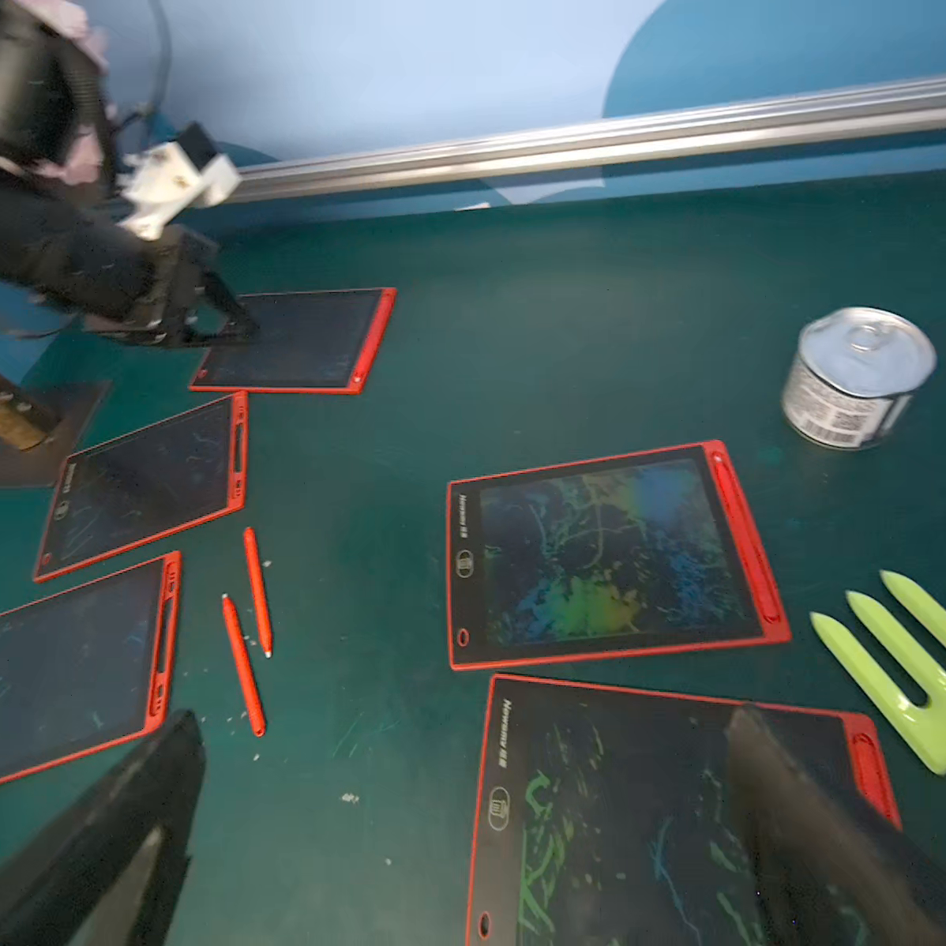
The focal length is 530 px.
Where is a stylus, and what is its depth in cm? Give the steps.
Location: (232, 617)
Opposite edges: (225, 594), (261, 735)
Apparent span = sqrt((261 - 225)^2 + (735 - 594)^2) = 146 px
Real span: about 11.4 cm
Distance = focal length * real span / apparent span = 530 * 11.4 / 146 = 41.4 cm
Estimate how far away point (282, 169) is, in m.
0.672
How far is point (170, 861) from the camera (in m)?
0.087
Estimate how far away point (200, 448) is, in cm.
56.3
